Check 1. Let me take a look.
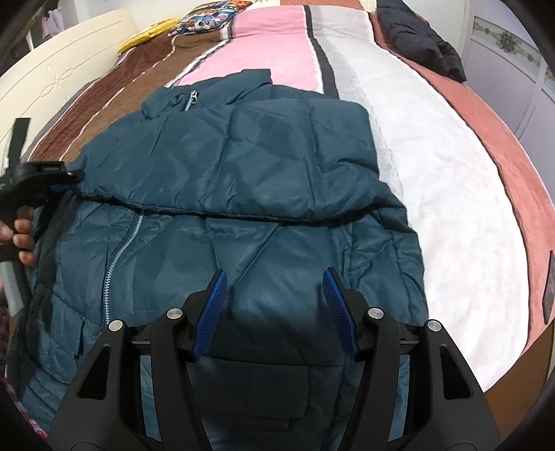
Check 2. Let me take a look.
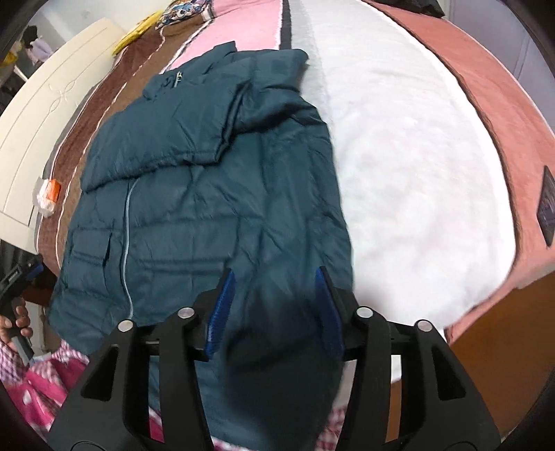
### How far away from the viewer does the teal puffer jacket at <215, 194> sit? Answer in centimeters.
Roughly 19.8cm.

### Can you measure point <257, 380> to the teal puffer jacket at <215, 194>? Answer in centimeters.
16.5cm or so.

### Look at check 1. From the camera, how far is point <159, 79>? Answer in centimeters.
42.7cm, roughly.

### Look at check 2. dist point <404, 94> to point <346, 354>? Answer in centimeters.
The distance is about 29.2cm.

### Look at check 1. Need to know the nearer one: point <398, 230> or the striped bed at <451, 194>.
Point <398, 230> is nearer the lens.

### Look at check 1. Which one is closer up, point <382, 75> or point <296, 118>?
Point <296, 118> is closer to the camera.

